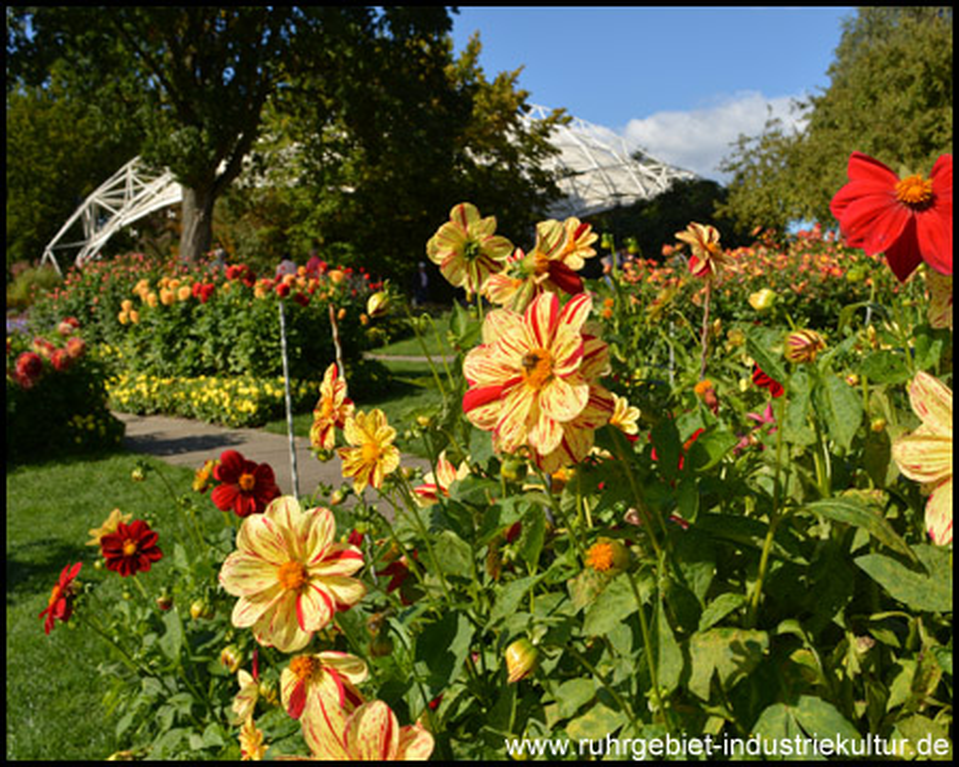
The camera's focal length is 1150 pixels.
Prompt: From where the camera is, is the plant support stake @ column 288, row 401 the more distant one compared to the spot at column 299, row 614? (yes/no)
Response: Yes.

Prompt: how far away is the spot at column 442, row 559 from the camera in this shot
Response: About 3.29m.

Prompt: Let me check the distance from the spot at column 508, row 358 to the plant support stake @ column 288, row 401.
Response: About 1.75m.

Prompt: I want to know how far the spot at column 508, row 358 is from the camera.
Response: About 2.94m.

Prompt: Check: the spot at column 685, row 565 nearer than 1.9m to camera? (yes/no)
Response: No.

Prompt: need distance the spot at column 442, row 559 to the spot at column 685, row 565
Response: About 0.69m.

